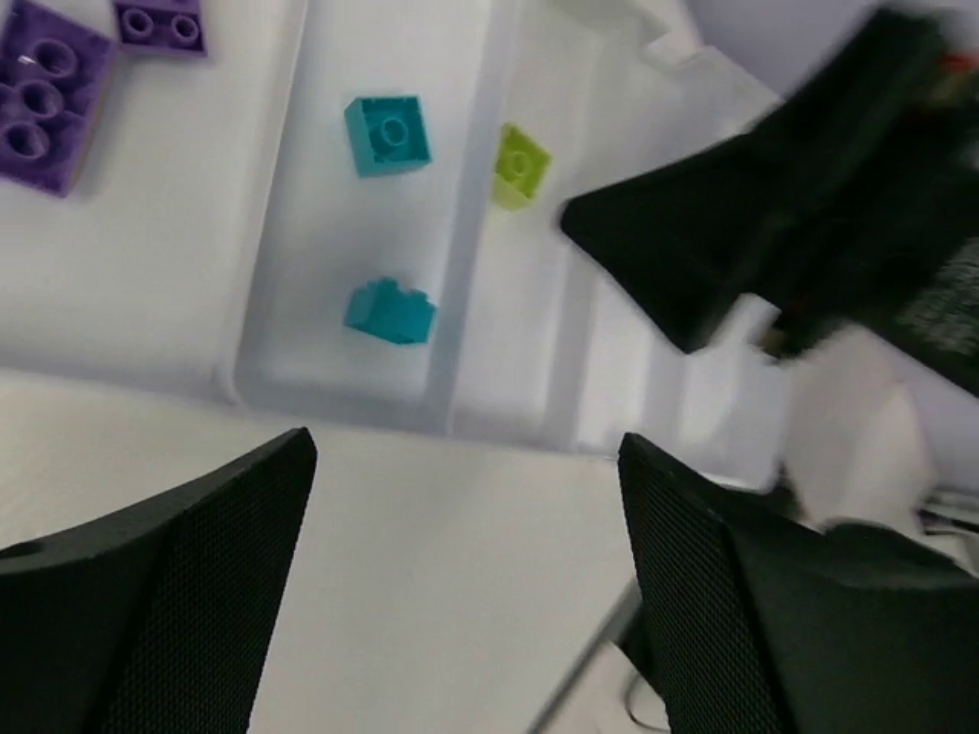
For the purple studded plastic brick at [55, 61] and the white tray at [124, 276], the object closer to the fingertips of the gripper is the white tray.
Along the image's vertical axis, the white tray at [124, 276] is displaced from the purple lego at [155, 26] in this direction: down.
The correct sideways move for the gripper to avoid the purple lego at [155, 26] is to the right.
